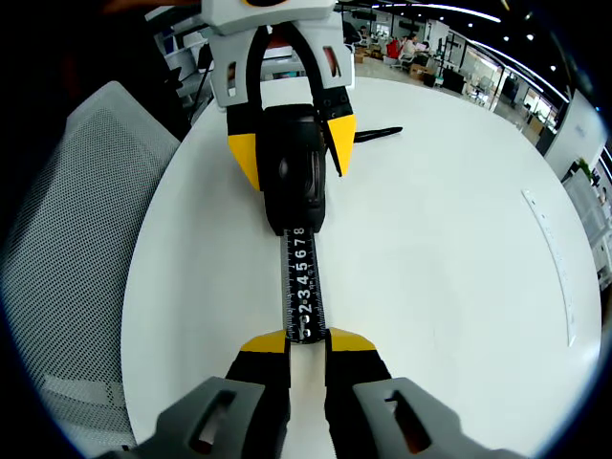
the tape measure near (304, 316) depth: 119 mm
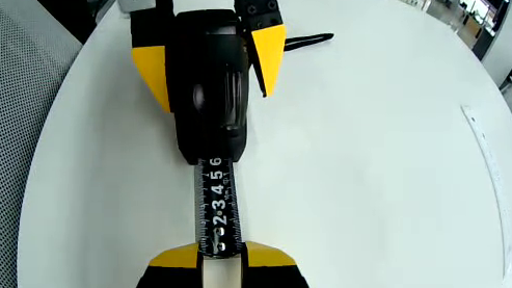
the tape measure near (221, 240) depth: 115 mm
